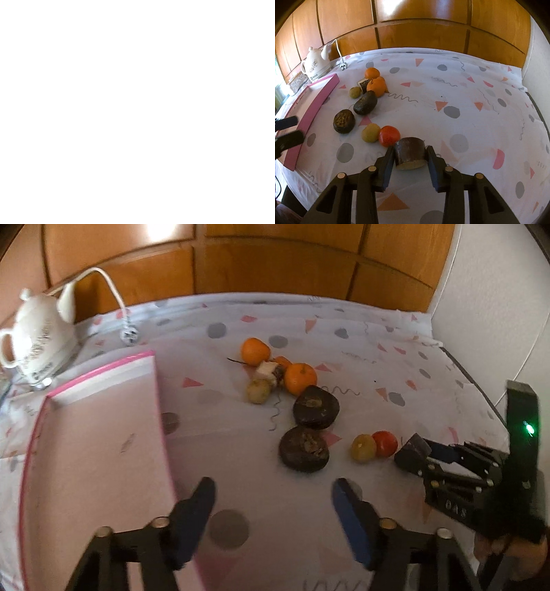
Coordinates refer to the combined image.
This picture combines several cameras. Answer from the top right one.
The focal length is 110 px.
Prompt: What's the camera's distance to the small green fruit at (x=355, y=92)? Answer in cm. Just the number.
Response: 19.8

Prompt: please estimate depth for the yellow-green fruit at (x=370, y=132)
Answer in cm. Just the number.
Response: 13.0

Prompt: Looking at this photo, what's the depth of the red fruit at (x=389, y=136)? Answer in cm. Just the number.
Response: 12.5

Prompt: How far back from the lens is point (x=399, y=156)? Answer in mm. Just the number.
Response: 101

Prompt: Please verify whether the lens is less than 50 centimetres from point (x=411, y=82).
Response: yes

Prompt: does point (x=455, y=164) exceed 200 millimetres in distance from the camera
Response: no

